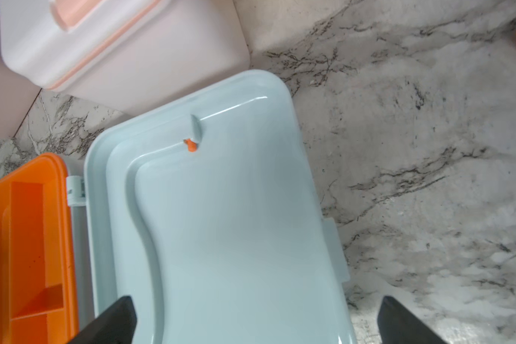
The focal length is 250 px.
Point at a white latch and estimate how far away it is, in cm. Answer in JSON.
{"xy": [73, 181], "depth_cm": 19.2}
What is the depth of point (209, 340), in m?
0.156
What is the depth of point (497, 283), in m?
0.180
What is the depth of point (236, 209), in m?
0.162
